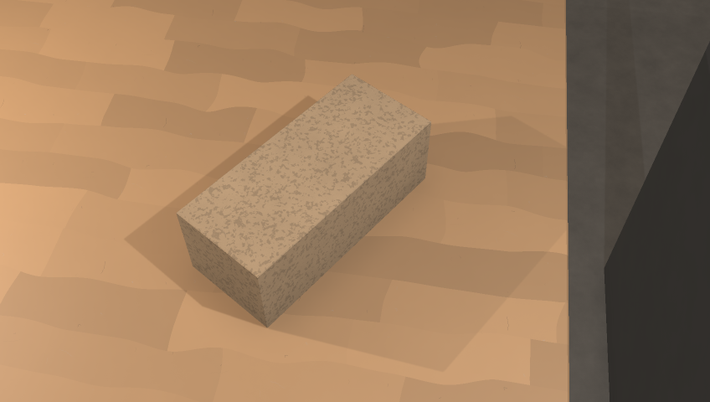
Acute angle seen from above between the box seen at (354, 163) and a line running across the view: 49°
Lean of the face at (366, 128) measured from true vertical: 90°
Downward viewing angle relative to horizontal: 52°
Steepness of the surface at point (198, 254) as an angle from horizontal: 90°
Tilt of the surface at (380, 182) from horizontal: 90°
